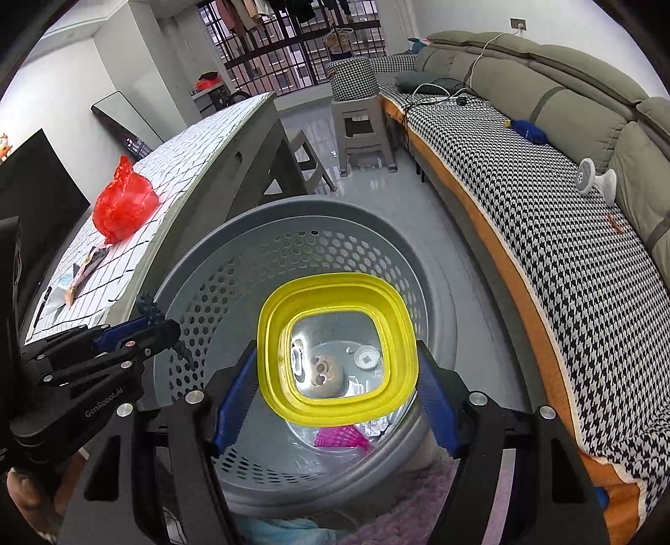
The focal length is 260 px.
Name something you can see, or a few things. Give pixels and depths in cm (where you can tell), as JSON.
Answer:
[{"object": "pink scrap", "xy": [341, 438], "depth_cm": 31.6}, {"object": "yellow lid", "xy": [337, 348]}]

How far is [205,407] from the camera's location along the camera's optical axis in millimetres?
70

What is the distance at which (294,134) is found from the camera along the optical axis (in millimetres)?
1114

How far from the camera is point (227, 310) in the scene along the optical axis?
11.42 inches

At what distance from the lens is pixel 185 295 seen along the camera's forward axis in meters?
0.24

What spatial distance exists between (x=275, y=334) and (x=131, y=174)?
0.36m

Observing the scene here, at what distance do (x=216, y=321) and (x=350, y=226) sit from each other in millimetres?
186

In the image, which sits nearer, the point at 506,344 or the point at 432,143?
the point at 506,344

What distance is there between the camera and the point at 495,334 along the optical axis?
0.74 meters

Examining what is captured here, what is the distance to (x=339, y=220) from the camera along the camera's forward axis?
234mm

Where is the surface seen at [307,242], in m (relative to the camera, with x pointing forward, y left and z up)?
(0.272, 0.030, 0.047)

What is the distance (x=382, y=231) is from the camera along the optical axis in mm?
201

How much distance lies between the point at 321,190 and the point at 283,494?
5.019ft

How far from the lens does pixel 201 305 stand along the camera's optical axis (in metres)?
0.26

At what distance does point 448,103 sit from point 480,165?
2.329 feet

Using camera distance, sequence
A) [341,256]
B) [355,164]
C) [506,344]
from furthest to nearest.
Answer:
1. [355,164]
2. [506,344]
3. [341,256]

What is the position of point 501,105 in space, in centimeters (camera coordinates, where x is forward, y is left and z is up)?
(85.3, -83.6, 90.9)

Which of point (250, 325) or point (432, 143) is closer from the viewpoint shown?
point (250, 325)
